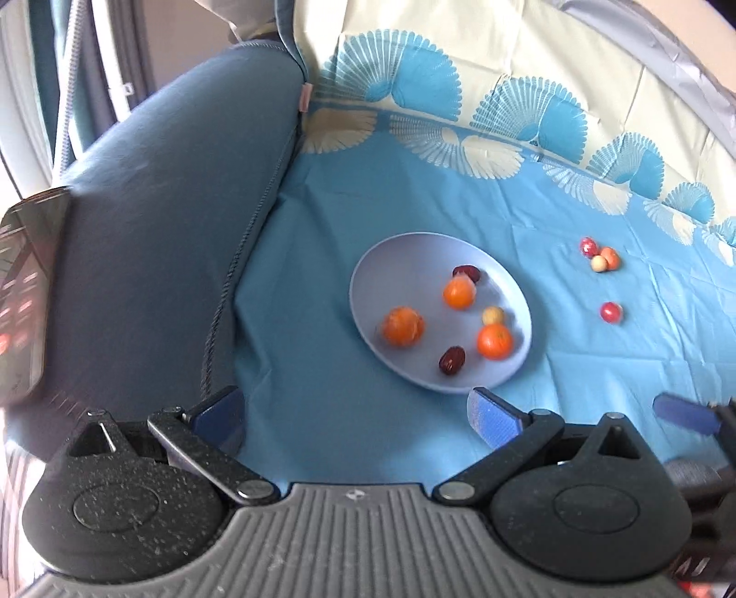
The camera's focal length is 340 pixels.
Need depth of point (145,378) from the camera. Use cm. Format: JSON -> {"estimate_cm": 17.8}
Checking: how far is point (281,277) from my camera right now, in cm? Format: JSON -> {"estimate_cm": 36.5}
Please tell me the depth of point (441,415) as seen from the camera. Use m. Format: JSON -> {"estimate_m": 0.295}
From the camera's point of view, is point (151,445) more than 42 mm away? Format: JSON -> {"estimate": true}
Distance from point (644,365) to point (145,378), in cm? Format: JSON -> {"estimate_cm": 55.7}
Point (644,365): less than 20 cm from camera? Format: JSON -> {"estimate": false}
